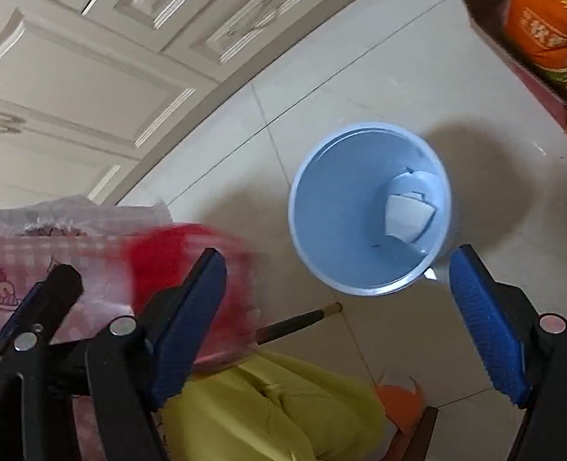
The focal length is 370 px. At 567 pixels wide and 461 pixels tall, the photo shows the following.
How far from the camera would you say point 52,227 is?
0.40m

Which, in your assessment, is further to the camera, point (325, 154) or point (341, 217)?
point (341, 217)

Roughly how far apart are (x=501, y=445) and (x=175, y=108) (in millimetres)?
1165

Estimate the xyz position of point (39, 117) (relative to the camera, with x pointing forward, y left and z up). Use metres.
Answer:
(0.800, 0.668, 0.255)

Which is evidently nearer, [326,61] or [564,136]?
[564,136]

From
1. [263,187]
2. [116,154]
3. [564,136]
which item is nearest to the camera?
[564,136]

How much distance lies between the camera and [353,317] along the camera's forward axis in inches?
31.09

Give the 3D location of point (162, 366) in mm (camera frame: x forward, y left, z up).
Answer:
(77, 28, -32)

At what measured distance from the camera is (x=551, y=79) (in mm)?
486

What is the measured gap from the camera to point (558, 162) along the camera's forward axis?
0.55m

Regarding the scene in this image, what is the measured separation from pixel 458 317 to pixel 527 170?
0.32 m

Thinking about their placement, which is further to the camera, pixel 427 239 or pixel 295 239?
pixel 427 239

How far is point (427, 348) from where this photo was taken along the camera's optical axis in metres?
0.69

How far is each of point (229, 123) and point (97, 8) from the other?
0.52 metres

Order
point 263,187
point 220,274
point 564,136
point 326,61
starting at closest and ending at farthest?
point 220,274 < point 564,136 < point 326,61 < point 263,187

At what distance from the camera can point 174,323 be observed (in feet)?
0.29

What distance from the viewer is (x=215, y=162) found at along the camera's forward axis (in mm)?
1064

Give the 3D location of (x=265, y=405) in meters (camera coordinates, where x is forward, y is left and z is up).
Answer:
(0.352, 0.024, -0.182)

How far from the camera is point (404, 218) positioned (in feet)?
2.25

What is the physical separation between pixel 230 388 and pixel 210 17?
0.74m

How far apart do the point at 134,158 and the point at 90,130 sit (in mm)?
222

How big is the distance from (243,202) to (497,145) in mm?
648

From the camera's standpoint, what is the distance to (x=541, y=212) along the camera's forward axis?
1.873 feet
